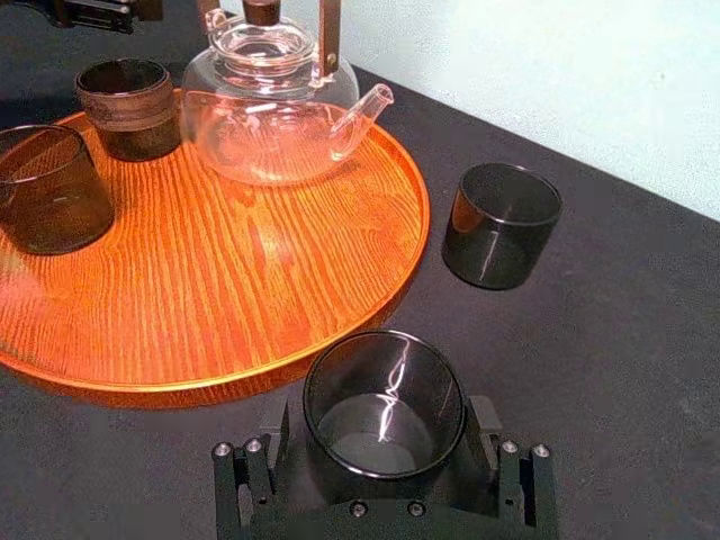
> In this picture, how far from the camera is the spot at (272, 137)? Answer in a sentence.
Along the camera's viewing axis, the spot at (272, 137) is 0.318 m out.
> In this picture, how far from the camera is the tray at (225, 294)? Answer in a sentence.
Along the camera's viewing axis, the tray at (225, 294) is 0.277 m out.
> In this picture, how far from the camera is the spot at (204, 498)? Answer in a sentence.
Along the camera's viewing axis, the spot at (204, 498) is 0.200 m out.
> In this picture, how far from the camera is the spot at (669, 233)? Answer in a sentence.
Along the camera's viewing axis, the spot at (669, 233) is 0.350 m out.
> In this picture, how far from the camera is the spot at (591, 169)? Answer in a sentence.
Along the camera's viewing axis, the spot at (591, 169) is 0.409 m out.
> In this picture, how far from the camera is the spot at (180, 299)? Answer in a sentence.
Along the camera's viewing axis, the spot at (180, 299) is 0.272 m out.
